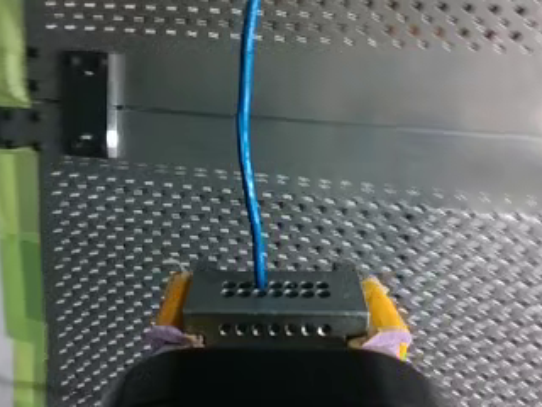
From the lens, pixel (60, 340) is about 57 centimeters away.
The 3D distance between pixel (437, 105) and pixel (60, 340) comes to 46 centimeters.
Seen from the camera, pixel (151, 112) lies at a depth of 49 centimeters.
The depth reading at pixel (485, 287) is 47 centimeters.
